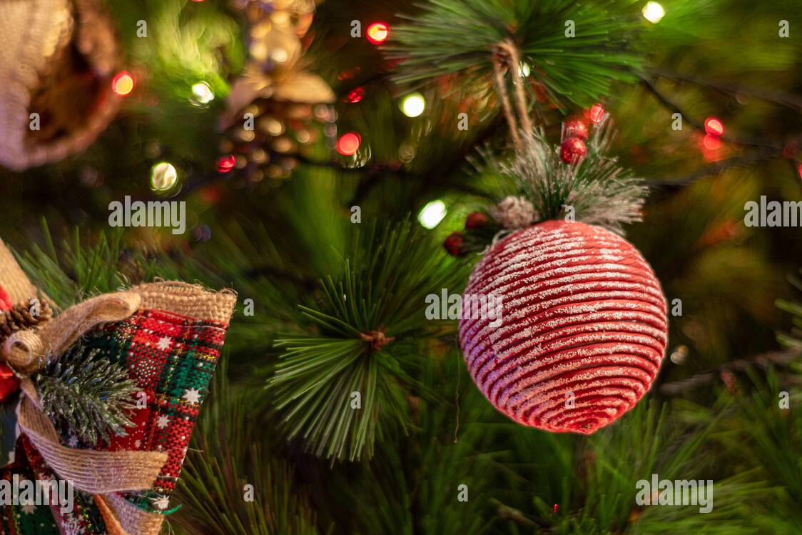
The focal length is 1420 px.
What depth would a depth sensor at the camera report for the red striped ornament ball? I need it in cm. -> 50.5 cm
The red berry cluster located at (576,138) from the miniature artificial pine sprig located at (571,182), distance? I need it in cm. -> 2.3 cm
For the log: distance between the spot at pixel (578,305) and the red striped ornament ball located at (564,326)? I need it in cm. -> 0.9 cm
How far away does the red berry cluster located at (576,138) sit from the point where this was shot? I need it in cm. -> 57.0 cm
